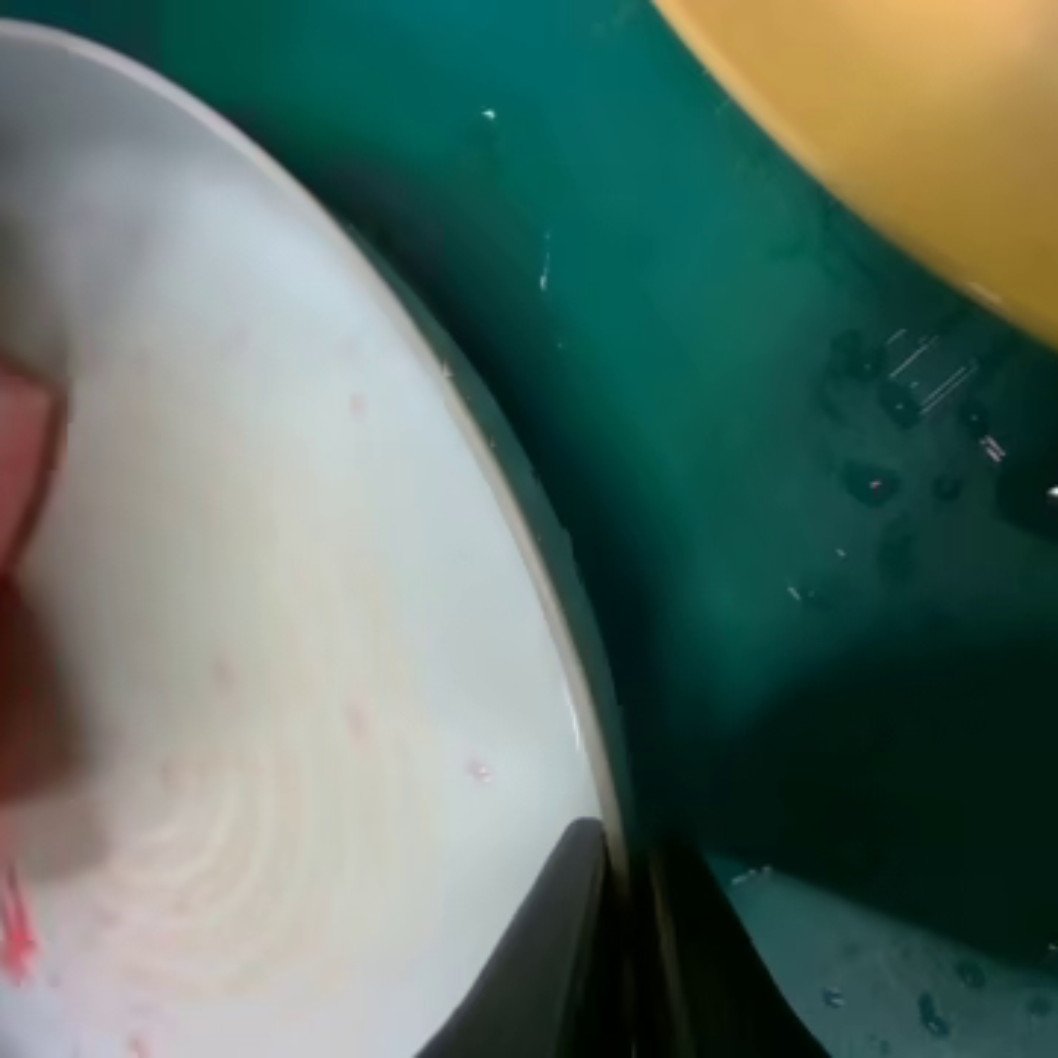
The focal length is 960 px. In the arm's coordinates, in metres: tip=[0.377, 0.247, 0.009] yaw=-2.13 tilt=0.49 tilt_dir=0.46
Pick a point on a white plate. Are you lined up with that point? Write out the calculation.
White plate: pixel (257, 877)
Going straight down, the gripper lands at: (671, 818)
Error right in the picture ≈ -0.058 m
Error up in the picture ≈ -0.020 m
Picture right, in the arm's axes = (cos(yaw), sin(yaw)) = (cos(-2.13), sin(-2.13)) = (-0.531, -0.848)
Picture up, in the arm's axes = (-sin(yaw), cos(yaw)) = (0.848, -0.531)
Move = error right · picture right + error up · picture up = -0.058 · (-0.531, -0.848) + (-0.020) · (0.848, -0.531) = (0.014, 0.060) m
New position = tip + move = (0.377, 0.247) + (0.014, 0.060) = (0.391, 0.307) m
Length of the move = √(0.014² + 0.060²) = 0.062 m
Lined up (within 0.02 m)? 0.062 ≥ 0.02, so no
